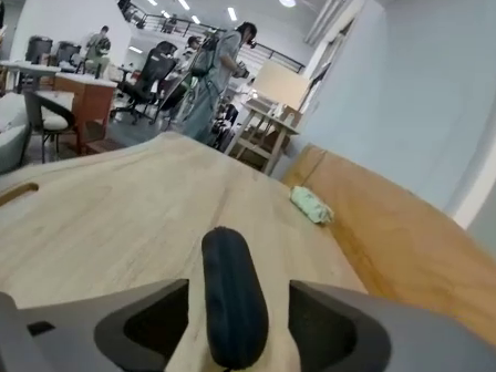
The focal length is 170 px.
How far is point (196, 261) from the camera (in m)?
0.219
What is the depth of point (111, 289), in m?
0.136
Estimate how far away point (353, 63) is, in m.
1.153
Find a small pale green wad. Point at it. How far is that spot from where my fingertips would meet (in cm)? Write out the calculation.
Where the fingertips would meet: at (225, 276), depth ≈ 10.7 cm
Small pale green wad: at (310, 205), depth ≈ 53.0 cm
Forward = object depth - fingertip depth = 53.0 - 10.7 = 42.3 cm
Right of the fingertips ≈ 25.8 cm
Down from the fingertips ≈ -2.9 cm
Straight-line distance = √(forward² + right² + down²) = √(42.3² + 25.8² + (-2.9)²) = 49.6 cm
